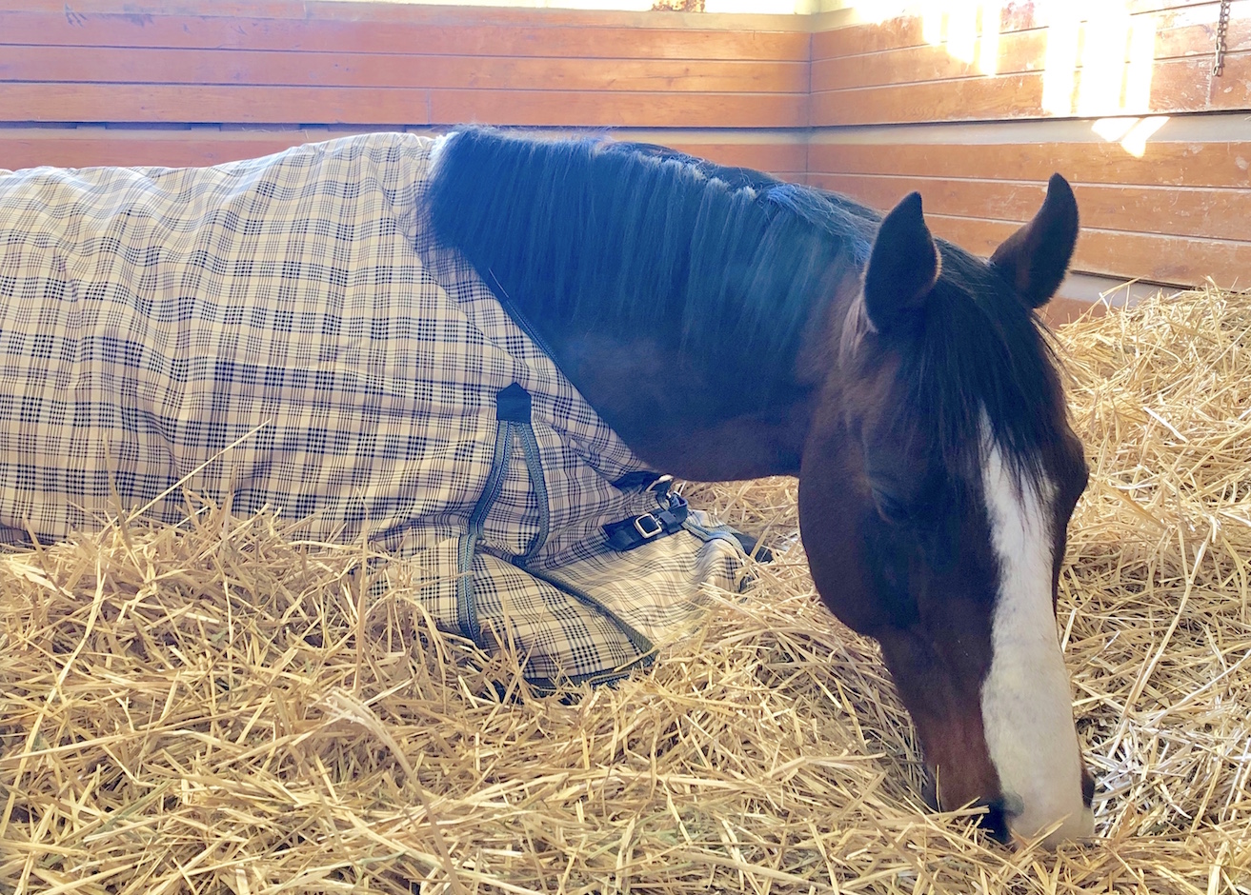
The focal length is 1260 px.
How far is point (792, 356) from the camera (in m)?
1.378
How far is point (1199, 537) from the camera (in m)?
1.611
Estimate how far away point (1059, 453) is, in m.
1.165
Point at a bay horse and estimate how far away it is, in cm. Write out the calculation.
Location: (827, 408)
Opposite edges: (482, 129), (1092, 829)
Apparent span = √((1092 − 482)² + (829 − 129)²) = 928 px
Actual span ≈ 95.0 cm
Depth = focal length × actual span / apparent span = 1260 × 95.0 / 928 = 129.0 cm
